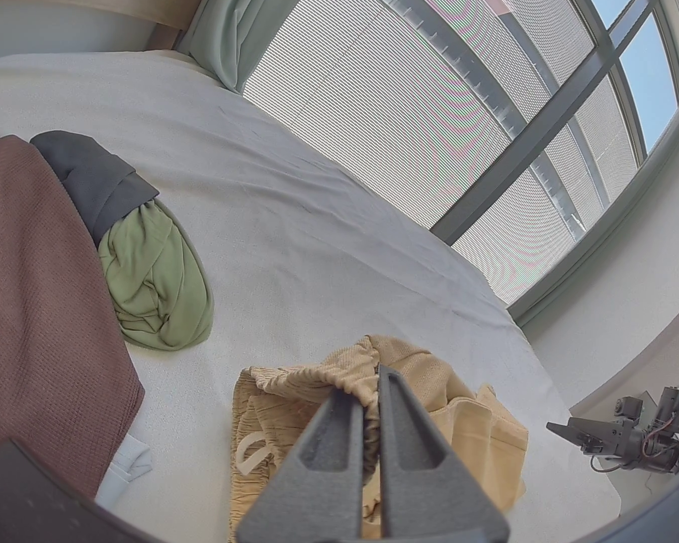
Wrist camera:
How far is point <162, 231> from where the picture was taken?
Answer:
Depth: 22.5 centimetres.
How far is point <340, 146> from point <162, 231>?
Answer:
Straight line: 107.3 centimetres.
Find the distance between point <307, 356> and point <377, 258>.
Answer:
The distance is about 36.4 centimetres.
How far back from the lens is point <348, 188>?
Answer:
Approximately 89.2 centimetres.
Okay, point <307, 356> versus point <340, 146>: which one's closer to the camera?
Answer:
The nearer one is point <307, 356>.
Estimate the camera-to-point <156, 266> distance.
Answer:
Depth: 20.3 centimetres.
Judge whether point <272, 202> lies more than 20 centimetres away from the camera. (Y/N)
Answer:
Y
